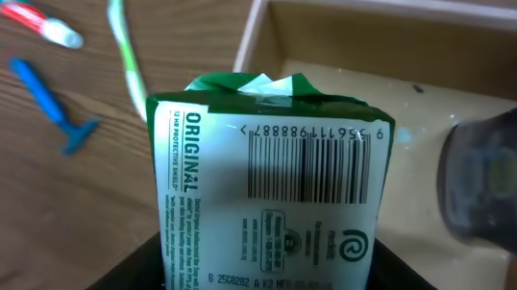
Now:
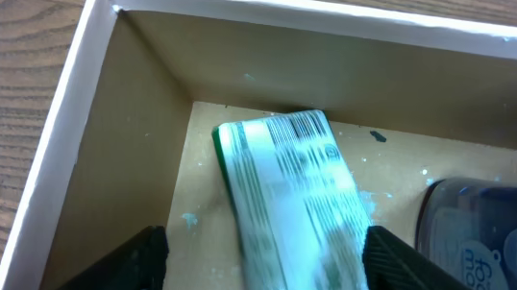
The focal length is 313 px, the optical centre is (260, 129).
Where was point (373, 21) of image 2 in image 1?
[406, 7]
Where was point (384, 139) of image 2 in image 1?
[422, 91]
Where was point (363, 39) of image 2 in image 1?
[402, 17]
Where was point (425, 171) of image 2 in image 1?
[452, 115]
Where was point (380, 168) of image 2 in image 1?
[417, 111]
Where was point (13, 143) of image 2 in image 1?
[168, 84]
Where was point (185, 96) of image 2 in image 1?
[282, 55]
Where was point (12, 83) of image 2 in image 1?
[166, 45]
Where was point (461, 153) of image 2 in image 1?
[483, 103]
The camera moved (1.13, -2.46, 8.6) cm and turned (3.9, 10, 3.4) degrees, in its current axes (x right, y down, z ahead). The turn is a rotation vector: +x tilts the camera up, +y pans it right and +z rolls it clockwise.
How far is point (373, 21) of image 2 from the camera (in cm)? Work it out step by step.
In image 1: (406, 7)
Lens distortion: small
Corrected for the turn = (406, 7) rotated by (-3.9, -10, -3.4) degrees = (335, 31)
Parallax in x = 335 - 373 = -38 px
Pixels from centre = 335 - 260 = 75 px
Depth = (focal length · move right - pixels from centre · move ahead) / parallax = (313 · 1.13 - 75 · 8.6) / (-38) = (353.69 - 645) / (-38) = -291.31 / (-38) = 7.7 cm
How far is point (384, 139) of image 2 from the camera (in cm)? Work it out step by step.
In image 1: (422, 91)
Lens distortion: small
Corrected for the turn = (422, 91) rotated by (-3.9, -10, -3.4) degrees = (355, 107)
Parallax in y = 107 - 139 = -32 px
Pixels from centre = 107 - 129 = -22 px
Depth = (focal length · move down - pixels from centre · move ahead) / parallax = (313 · (-2.46) - (-22) · 8.6) / (-32) = (-769.98 - (-189.2)) / (-32) = -580.78 / (-32) = 18.1 cm
